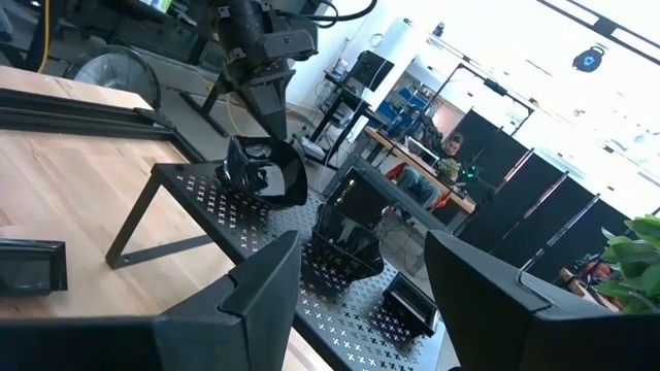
Aligning the TCP with the wavy-edged glossy black dish seen at [260, 169] requires a shift to the left.
